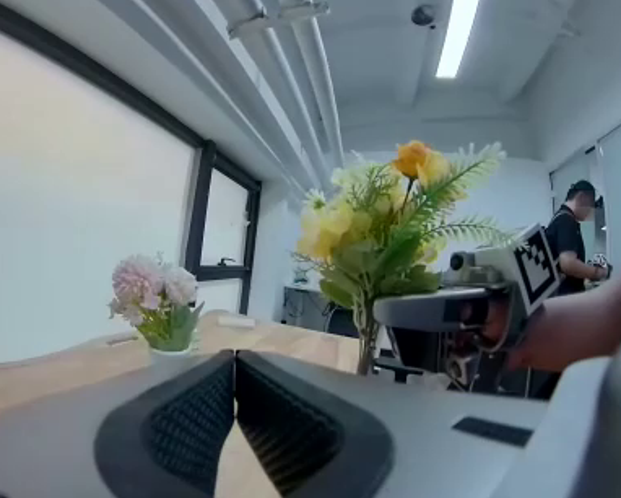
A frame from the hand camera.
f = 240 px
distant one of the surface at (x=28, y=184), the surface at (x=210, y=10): surface at (x=210, y=10)
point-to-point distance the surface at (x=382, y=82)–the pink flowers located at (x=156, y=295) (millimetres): 3476
